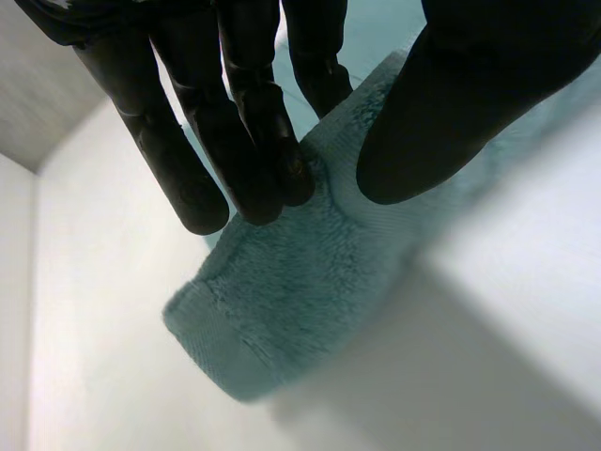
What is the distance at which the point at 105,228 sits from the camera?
0.452 m

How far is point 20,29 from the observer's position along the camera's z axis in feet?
1.825

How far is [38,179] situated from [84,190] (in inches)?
6.52

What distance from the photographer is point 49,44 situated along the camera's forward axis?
0.581 metres

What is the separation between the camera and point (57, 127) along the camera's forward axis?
0.645 meters

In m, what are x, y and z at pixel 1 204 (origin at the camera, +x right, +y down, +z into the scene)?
(-0.436, -0.035, 0.531)

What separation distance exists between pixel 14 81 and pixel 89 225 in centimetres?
31.8

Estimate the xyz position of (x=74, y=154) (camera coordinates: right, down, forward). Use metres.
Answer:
(-0.371, -0.121, 0.598)

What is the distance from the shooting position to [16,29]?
554 millimetres

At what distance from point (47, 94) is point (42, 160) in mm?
115

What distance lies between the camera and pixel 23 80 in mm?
589

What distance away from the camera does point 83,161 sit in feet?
1.876

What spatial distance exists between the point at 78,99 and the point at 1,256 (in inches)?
12.30

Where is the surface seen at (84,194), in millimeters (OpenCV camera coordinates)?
(-308, -49, 518)

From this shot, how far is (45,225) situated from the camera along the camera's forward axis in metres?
0.521

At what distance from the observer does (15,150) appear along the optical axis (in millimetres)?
631
